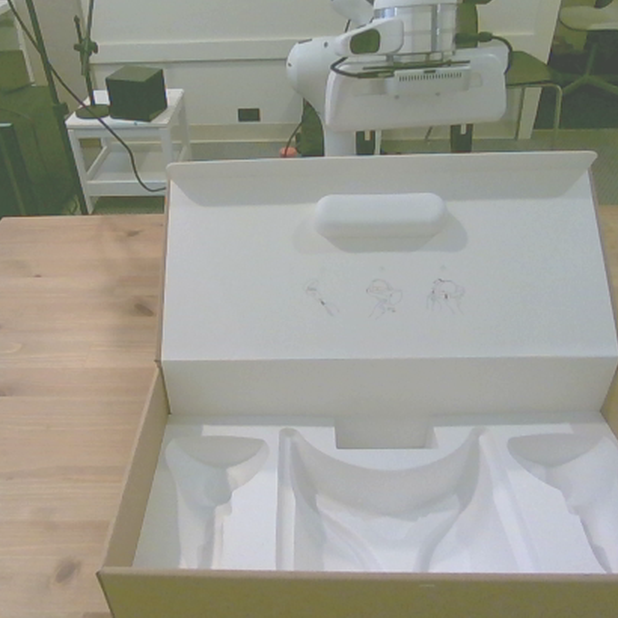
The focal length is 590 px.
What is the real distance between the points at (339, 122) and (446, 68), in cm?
12.7
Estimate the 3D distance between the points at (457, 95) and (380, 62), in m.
0.095
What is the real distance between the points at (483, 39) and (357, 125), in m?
0.160
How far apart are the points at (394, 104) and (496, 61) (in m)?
0.116
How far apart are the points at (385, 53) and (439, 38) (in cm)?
5.6
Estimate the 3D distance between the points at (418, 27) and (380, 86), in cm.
7.2
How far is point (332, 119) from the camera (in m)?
0.658
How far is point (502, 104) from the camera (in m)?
0.651
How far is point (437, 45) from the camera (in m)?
0.609
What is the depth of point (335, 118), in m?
0.657
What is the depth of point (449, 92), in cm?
64.7
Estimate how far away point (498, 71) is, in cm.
63.9
